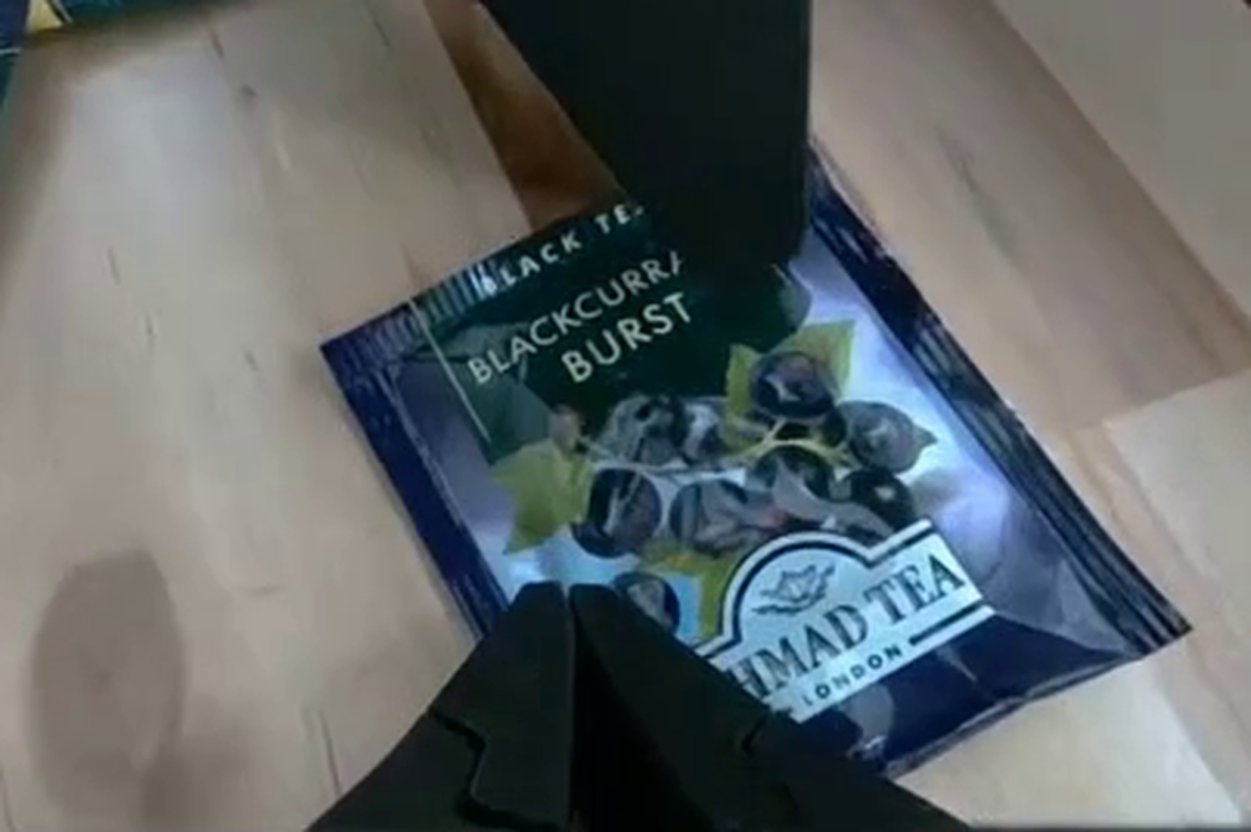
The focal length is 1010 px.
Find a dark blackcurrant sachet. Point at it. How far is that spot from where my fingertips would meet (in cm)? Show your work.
Where the fingertips would meet: at (581, 625), depth ≈ 10.9 cm
Dark blackcurrant sachet: at (731, 445), depth ≈ 11.3 cm
Ahead = object depth − fingertip depth = 11.3 − 10.9 = 0.4 cm
Right of the fingertips ≈ 1.7 cm
Down from the fingertips ≈ -1.9 cm
Total distance = √(ahead² + right² + down²) = √(0.4² + 1.7² + (-1.9)²) = 2.6 cm
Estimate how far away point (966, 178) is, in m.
0.143
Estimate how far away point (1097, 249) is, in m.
0.139
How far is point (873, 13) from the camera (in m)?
0.157
